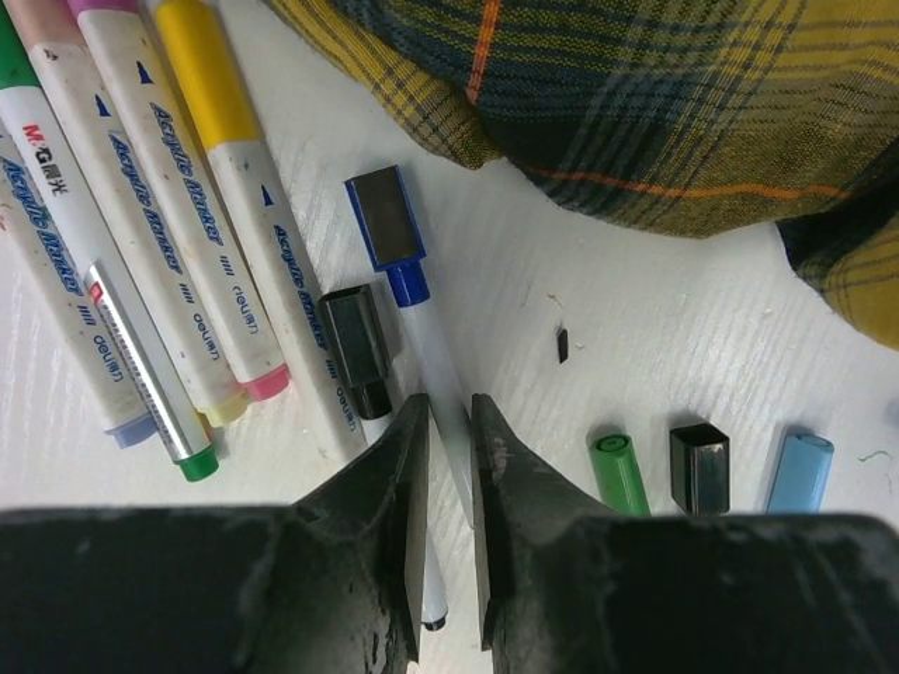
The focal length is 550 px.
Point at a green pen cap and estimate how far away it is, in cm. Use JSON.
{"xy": [613, 457], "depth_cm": 15.1}
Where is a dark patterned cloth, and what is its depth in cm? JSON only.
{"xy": [700, 118], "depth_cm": 9.5}
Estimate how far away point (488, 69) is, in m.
0.082
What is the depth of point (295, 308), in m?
0.133
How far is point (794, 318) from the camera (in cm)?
15.4
